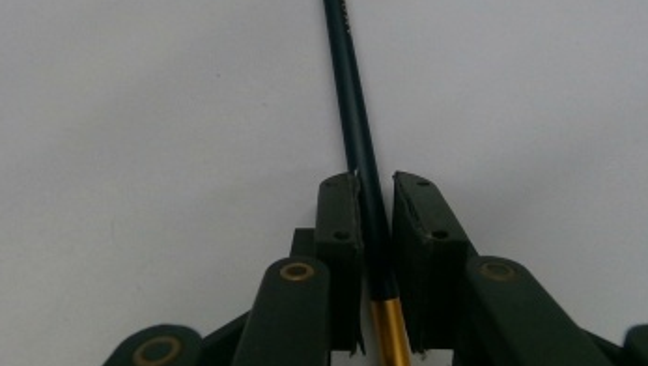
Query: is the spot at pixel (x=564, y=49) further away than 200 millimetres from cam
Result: no
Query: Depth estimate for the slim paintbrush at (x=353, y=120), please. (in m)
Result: Looks like 0.111 metres.
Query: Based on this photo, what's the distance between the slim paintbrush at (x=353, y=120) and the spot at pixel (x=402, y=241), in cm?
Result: They're about 4.0 centimetres apart.
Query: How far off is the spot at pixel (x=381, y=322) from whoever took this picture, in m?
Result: Around 0.091 metres.
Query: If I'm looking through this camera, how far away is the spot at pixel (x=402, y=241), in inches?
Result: The camera is 3.4 inches from the spot at pixel (x=402, y=241).
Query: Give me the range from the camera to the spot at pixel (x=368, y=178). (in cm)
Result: Maybe 10.3 centimetres.
